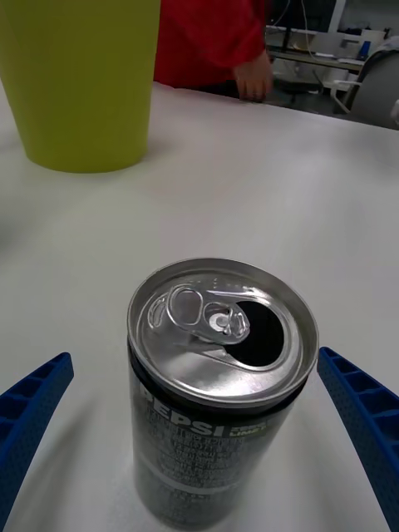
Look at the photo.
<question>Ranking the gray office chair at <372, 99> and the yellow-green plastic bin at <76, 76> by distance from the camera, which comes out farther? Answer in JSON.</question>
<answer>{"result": "gray office chair"}</answer>
